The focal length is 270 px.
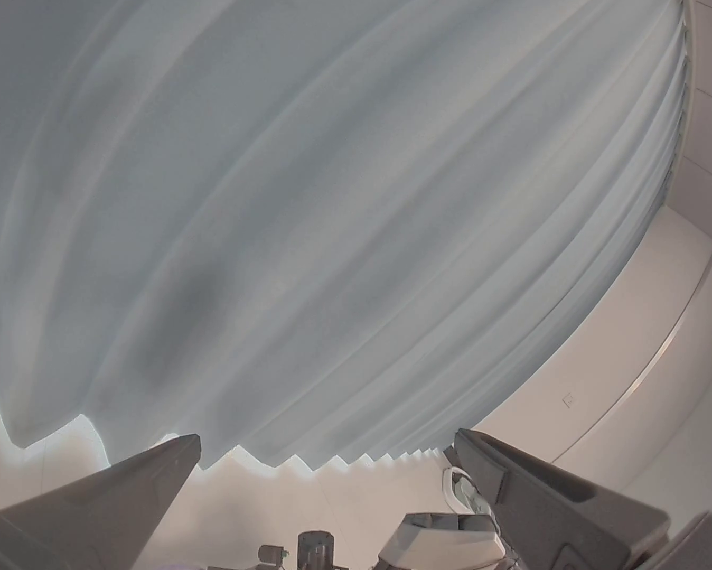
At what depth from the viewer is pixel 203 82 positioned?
0.163 meters

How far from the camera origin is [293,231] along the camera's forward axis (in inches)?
10.58

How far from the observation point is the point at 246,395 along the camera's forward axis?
0.466 metres

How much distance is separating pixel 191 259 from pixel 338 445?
0.695 metres

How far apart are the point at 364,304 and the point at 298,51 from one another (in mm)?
347

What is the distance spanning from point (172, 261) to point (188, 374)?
143 mm

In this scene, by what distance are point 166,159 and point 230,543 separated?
733 millimetres

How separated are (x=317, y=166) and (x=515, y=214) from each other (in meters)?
0.416

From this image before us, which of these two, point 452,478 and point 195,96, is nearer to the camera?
point 195,96

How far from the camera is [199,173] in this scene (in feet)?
0.791

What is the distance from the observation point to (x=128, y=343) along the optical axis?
29.9 centimetres

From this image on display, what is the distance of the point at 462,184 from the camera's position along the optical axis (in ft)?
1.352

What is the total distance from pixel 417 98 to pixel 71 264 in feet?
1.212

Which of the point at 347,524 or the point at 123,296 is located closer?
the point at 123,296

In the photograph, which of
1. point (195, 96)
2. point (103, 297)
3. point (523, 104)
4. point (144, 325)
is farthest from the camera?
point (523, 104)

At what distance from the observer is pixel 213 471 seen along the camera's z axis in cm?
54.7

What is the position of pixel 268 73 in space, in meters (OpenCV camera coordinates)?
(-0.074, -0.195, 0.207)

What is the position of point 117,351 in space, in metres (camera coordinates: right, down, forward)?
(-0.344, 0.093, 0.301)

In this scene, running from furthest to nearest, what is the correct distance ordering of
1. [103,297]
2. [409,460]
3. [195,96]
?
[409,460]
[103,297]
[195,96]

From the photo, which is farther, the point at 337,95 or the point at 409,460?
the point at 409,460

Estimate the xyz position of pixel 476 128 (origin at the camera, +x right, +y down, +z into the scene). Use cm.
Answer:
(19.5, -24.8, 39.0)

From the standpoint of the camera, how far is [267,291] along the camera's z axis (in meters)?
0.283

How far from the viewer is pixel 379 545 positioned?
2.317ft
